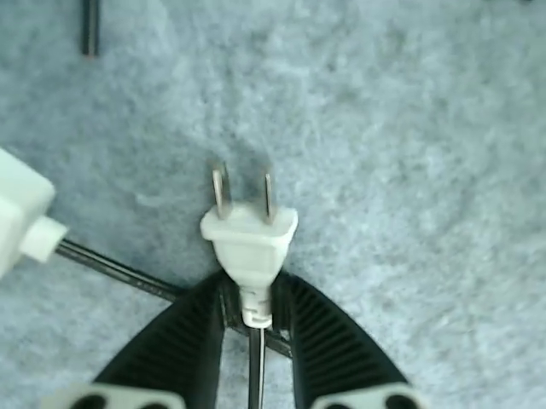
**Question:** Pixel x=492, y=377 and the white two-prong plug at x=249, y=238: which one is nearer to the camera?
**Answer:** The white two-prong plug at x=249, y=238, it seems.

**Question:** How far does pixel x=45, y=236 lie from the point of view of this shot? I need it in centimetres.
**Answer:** Roughly 9.7 centimetres.

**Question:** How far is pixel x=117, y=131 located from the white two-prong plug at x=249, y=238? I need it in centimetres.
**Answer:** It comes to 4.3 centimetres.

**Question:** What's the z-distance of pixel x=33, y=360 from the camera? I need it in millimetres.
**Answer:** It's roughly 128 millimetres from the lens.

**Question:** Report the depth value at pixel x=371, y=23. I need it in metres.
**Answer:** Its depth is about 0.087 metres.

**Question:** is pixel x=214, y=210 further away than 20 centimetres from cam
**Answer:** No.

